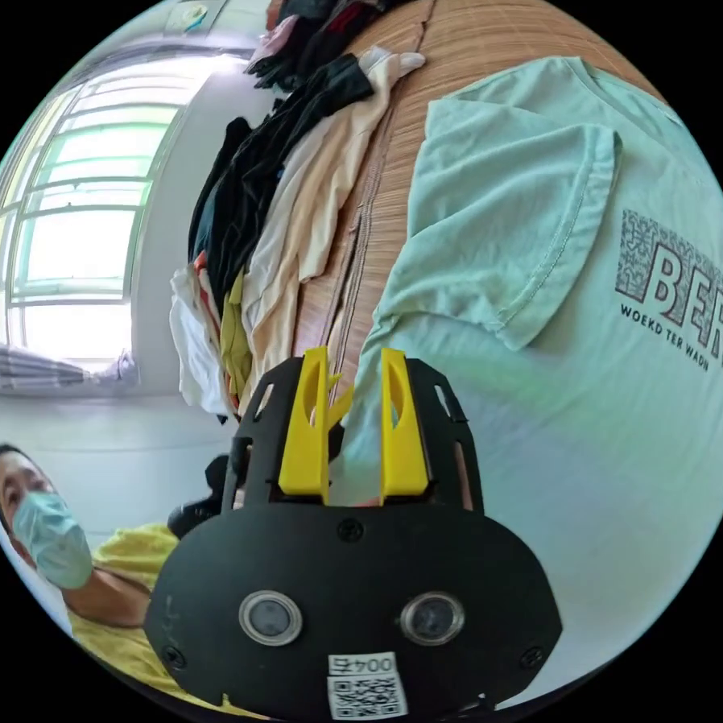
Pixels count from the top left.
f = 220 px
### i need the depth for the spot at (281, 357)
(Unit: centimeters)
approximately 37.0 centimeters

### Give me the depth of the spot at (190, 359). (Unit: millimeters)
approximately 547 millimeters

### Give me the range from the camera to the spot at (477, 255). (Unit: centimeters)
approximately 14.0 centimeters

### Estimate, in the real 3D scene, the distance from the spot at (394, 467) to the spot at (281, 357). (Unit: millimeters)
approximately 341 millimeters

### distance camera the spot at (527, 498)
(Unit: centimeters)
approximately 11.4 centimeters

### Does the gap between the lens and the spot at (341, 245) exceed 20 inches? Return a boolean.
false

